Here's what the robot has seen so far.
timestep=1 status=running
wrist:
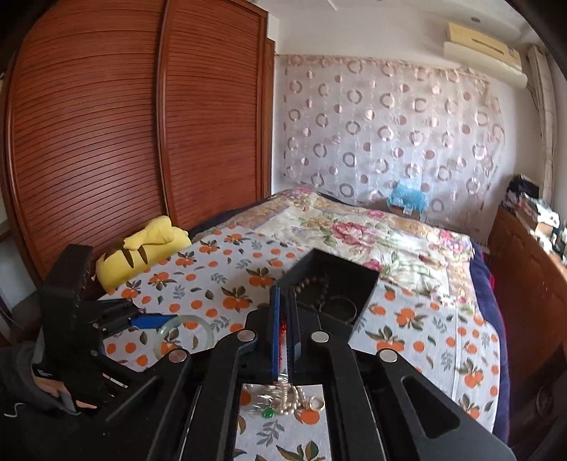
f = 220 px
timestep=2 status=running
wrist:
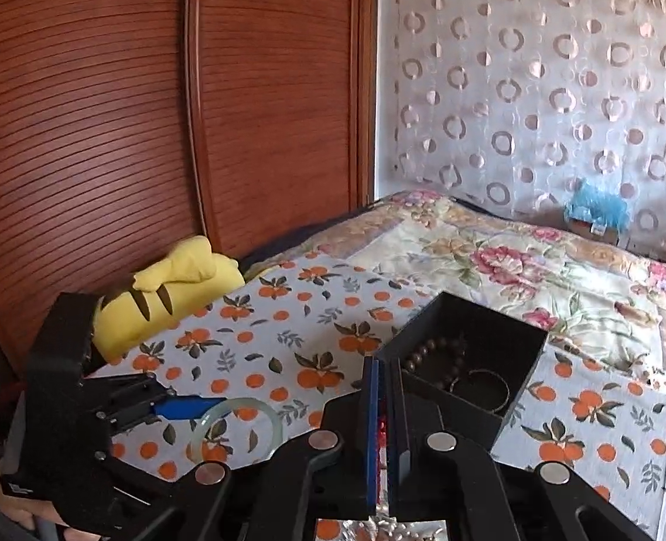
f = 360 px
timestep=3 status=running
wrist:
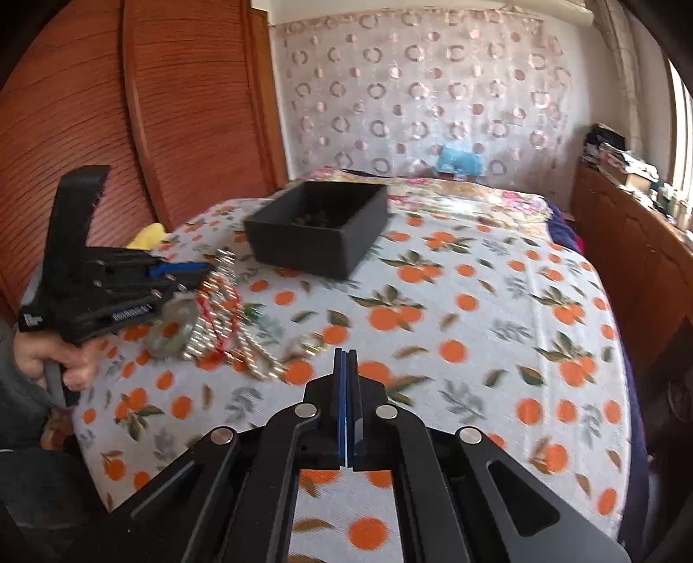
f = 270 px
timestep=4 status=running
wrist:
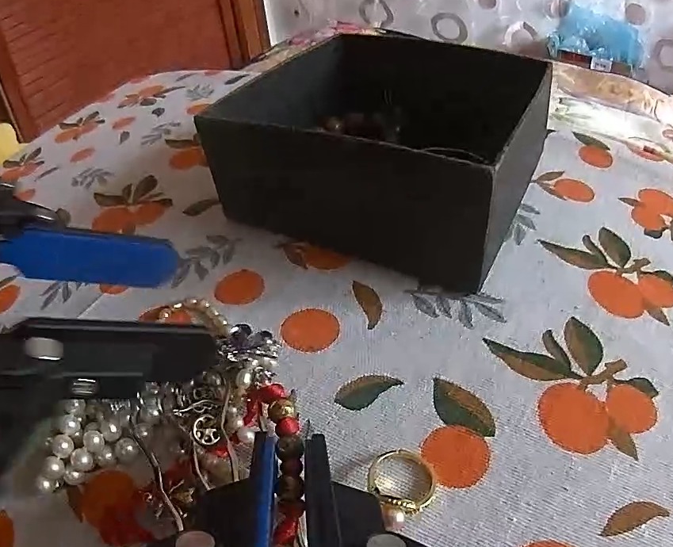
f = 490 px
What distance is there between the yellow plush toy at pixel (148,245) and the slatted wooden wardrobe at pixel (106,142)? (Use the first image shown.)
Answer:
about 0.463 m
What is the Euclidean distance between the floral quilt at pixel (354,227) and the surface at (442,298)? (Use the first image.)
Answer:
about 0.688 m
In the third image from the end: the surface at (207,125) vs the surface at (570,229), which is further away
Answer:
the surface at (570,229)
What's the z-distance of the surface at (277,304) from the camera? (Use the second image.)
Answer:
about 0.488 m
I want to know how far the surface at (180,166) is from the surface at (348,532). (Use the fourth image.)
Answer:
about 0.254 m
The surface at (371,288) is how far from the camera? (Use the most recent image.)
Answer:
about 0.190 m
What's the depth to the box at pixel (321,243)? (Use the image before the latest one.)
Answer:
about 0.243 m
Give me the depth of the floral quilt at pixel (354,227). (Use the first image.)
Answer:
about 1.227 m
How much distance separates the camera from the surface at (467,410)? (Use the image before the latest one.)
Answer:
about 0.149 m
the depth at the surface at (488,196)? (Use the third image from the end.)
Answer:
about 2.042 m
